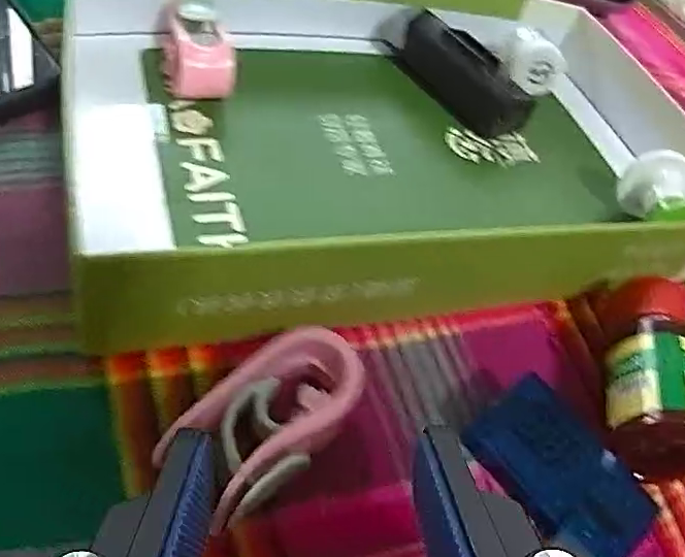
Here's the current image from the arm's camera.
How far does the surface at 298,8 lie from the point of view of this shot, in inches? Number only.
9.4
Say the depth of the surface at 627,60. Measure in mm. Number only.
263
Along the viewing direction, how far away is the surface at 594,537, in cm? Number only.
13.2
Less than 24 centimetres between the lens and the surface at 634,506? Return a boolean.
true
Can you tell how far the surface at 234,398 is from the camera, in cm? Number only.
13.0
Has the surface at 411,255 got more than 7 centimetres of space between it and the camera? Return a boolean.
true
